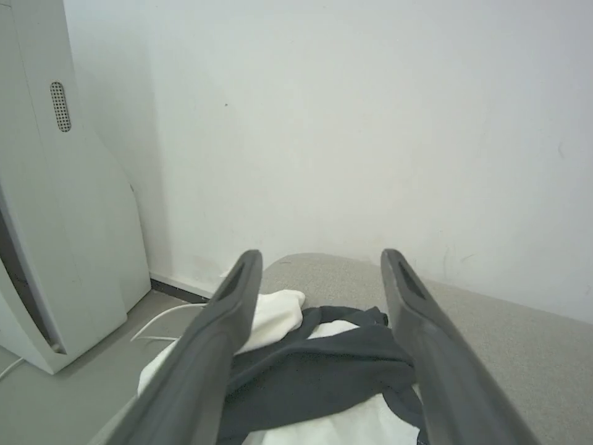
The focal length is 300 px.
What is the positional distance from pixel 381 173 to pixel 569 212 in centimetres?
33.8

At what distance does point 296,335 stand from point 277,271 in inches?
8.60

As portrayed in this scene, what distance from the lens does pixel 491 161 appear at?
1.634 ft

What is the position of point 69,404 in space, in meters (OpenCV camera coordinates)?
(-0.487, 0.391, 0.691)

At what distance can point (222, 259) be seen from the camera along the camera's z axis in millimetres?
863

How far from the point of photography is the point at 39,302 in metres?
0.66

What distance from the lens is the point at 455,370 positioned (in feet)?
0.19

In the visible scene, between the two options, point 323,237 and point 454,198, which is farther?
point 323,237

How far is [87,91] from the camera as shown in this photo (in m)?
0.84

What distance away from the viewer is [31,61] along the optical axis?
1.715ft

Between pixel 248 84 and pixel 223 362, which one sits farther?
pixel 248 84

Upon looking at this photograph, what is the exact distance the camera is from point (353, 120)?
0.58 metres

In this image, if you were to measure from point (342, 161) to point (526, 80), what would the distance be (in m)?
0.34

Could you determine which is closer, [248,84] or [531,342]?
[531,342]

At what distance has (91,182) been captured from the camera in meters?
0.69

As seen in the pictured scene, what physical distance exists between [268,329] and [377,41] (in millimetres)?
499

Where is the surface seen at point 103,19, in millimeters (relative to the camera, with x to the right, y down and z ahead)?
(-458, -482, 738)

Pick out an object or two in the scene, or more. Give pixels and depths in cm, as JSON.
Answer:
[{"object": "white appliance", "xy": [30, 216], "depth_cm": 58.9}]
